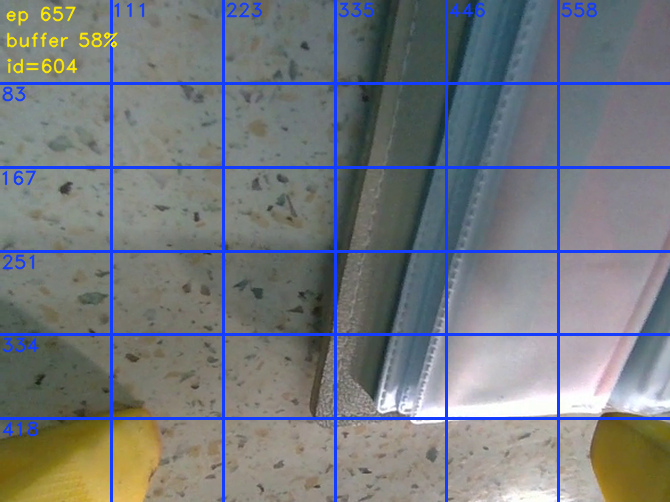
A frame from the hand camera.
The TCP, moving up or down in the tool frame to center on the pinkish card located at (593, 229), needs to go 3.9 cm up.
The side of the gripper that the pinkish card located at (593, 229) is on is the right.
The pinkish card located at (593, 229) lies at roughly 9.2 cm from the camera.
